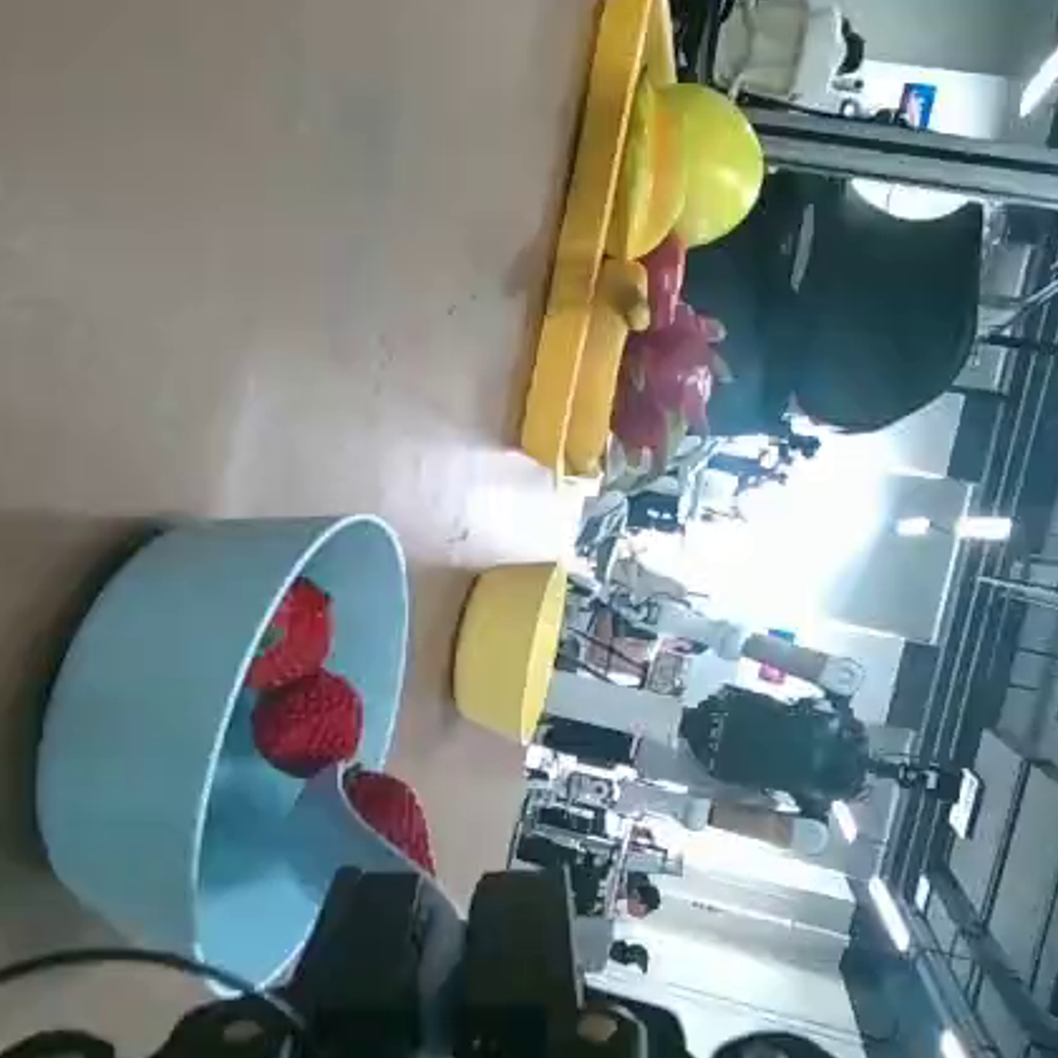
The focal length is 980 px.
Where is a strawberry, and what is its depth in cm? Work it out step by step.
Position in the image: (308, 721)
Edge pixels: (255, 746), (361, 705)
Size in the image = sqrt((361 - 255)^2 + (746 - 705)^2) = 114 px
True size ≈ 3.0 cm
Depth = focal length * true size / size in the image = 980 * 3.0 / 114 = 25.8 cm
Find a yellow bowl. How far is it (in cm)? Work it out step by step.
Position in the image: (502, 661)
Edge pixels: (490, 728), (522, 565)
Size in the image = sqrt((522 - 490)^2 + (728 - 565)^2) = 166 px
True size ≈ 9.9 cm
Depth = focal length * true size / size in the image = 980 * 9.9 / 166 = 58.4 cm
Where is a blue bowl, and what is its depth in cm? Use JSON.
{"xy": [172, 830], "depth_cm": 18.2}
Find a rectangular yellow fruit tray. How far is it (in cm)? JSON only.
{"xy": [633, 31], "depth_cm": 57.8}
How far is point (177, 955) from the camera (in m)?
0.200
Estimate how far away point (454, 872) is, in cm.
73.9
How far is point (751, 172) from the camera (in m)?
0.678
